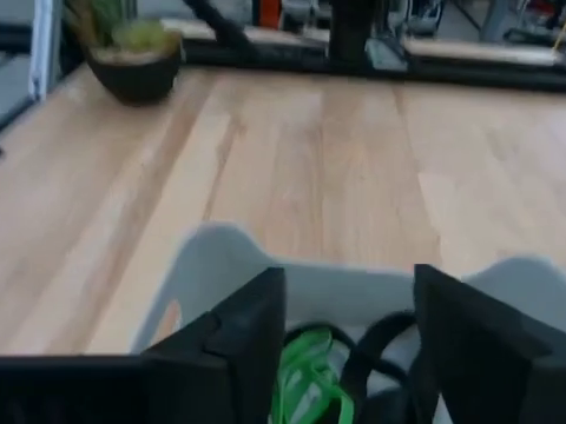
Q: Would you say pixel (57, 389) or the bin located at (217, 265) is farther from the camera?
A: bin located at (217, 265)
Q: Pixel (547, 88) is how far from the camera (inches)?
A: 19.8
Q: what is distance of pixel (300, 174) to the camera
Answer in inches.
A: 14.2
